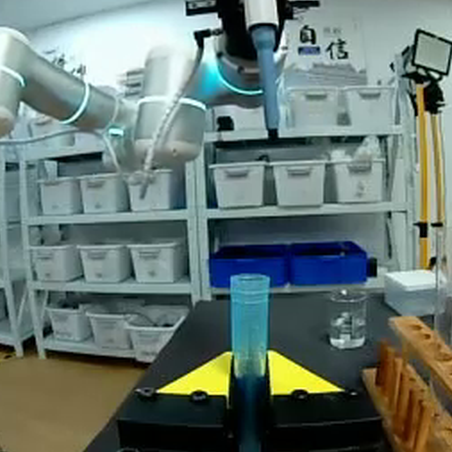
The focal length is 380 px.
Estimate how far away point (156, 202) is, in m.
2.109
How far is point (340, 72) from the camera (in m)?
2.475
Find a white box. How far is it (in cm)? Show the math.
Location: (299, 177)
Endpoints: (276, 183), (325, 182)
Span in the image = √((325 − 276)² + (183 − 182)²) = 49 px
True span ≈ 25.0 cm
Distance = focal length × true span ÷ span in the image = 380 × 25.0 ÷ 49 = 193.9 cm
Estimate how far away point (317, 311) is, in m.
0.774
